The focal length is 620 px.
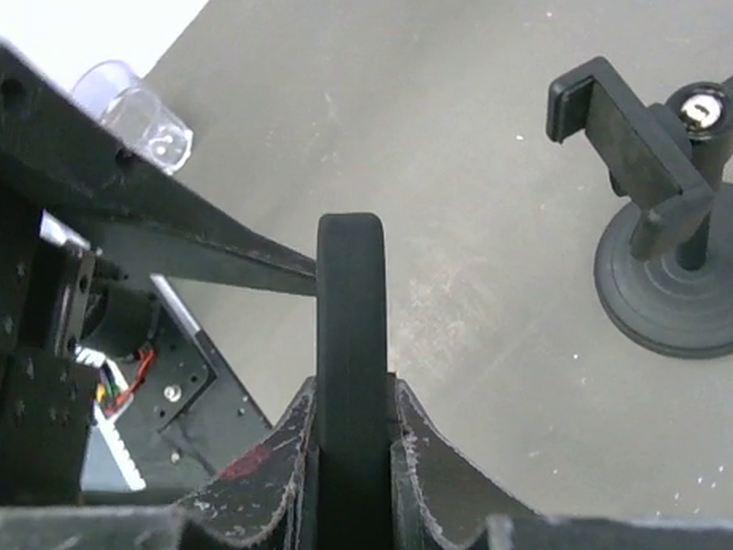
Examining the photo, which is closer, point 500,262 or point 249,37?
point 500,262

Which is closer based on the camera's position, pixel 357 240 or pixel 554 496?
pixel 357 240

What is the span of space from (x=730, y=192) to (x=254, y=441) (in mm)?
368

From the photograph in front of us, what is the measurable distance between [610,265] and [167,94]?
496mm

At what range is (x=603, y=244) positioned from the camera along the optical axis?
1.298 feet

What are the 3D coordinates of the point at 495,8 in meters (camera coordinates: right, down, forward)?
(0.105, -0.216, 0.512)

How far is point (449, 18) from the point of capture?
530 mm

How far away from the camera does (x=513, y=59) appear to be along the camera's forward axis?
488mm

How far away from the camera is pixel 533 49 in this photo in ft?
1.582

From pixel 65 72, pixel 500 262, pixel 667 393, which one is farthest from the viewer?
pixel 65 72

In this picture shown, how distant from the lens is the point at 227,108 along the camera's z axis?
2.023 feet

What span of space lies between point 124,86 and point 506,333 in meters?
0.419

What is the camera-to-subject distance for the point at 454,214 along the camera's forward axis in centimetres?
46.5

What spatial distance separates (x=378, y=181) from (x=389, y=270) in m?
0.079

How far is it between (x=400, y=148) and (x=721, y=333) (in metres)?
0.273

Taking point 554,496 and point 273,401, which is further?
point 273,401

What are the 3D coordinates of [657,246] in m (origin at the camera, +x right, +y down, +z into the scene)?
(0.107, -0.010, 0.227)

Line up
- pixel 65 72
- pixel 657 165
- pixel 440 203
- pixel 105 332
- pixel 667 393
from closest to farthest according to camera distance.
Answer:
pixel 657 165 < pixel 667 393 < pixel 440 203 < pixel 105 332 < pixel 65 72

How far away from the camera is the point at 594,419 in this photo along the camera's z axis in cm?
37.4

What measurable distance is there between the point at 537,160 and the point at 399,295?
13.9 cm

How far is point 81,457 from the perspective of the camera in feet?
0.641

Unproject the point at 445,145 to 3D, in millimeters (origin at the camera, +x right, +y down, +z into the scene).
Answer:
(61, -101, 490)

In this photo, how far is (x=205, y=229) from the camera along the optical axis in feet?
0.569
